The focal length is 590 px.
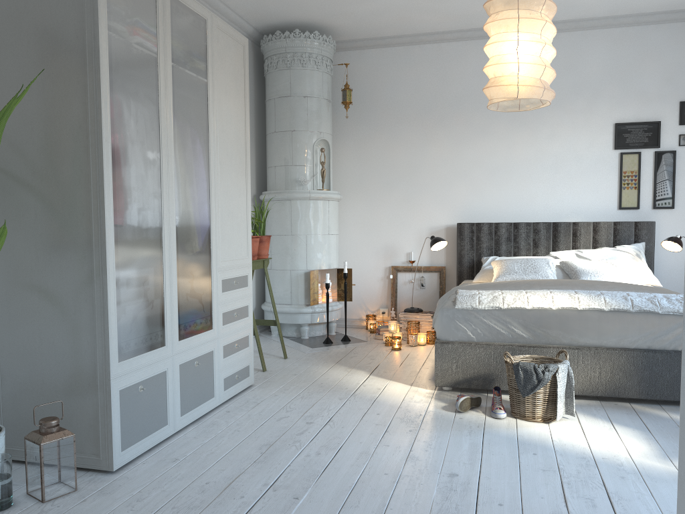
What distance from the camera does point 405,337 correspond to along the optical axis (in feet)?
17.8

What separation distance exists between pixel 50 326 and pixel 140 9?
8.29 feet

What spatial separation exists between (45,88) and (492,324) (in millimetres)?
2598

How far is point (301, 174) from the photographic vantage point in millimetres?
5328

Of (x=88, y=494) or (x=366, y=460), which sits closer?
(x=88, y=494)

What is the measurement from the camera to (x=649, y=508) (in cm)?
211

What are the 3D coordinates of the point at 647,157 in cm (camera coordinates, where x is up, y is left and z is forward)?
(97, -269, 522)

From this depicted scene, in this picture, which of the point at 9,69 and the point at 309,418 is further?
the point at 309,418

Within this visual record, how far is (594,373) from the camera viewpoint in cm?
339

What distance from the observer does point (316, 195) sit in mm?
5279

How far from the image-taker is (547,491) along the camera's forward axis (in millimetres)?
2269

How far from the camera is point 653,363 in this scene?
130 inches

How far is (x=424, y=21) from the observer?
17.1ft

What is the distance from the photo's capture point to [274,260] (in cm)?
541

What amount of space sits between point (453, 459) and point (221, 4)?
392 cm

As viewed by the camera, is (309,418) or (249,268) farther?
(249,268)

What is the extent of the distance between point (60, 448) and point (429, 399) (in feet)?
6.55

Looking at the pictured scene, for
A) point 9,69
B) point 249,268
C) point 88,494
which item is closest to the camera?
point 88,494

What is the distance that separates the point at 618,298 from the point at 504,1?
5.87 feet

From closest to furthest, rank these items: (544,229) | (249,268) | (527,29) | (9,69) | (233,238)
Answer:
1. (9,69)
2. (527,29)
3. (233,238)
4. (249,268)
5. (544,229)

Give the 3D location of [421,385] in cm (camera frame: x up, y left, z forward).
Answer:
(-75, -50, 379)

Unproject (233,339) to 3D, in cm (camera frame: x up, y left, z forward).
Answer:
(-43, 65, 352)

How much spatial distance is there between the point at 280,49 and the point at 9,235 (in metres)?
3.42
